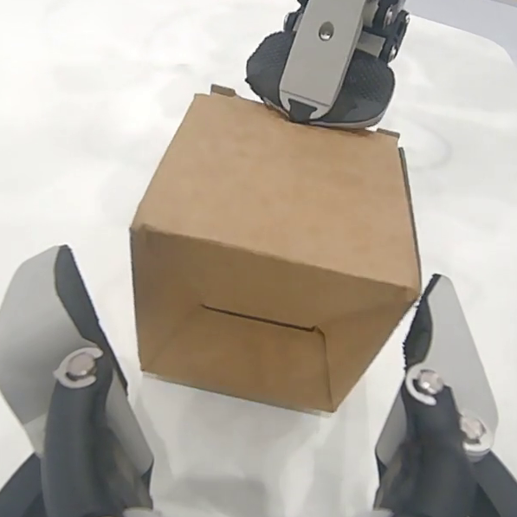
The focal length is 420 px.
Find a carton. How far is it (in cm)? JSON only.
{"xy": [273, 217], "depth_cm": 11.6}
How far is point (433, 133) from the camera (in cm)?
32.0
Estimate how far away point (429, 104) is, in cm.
34.6
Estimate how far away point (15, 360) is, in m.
0.080
